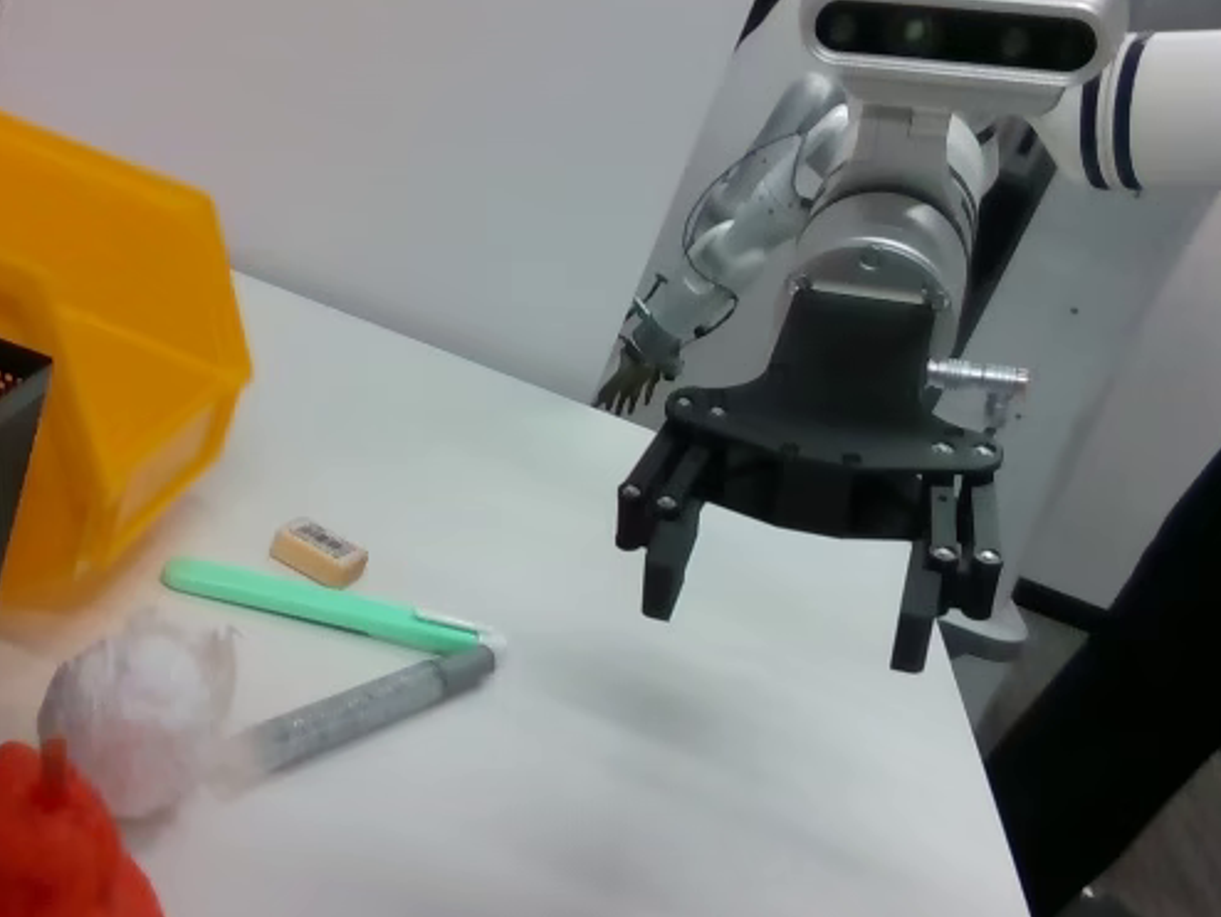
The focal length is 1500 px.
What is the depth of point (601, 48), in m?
0.842
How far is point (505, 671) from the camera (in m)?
0.561
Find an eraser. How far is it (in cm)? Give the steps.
Pixel: (307, 547)
Opposite edges: (277, 532), (358, 573)
Size in the image = √((358 - 277)² + (573 - 532)²) = 91 px
Real size ≈ 3.5 cm
Distance from the camera = focal length · real size / size in the image = 1500 · 3.5 / 91 = 57.7 cm
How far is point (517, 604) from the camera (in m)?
0.614
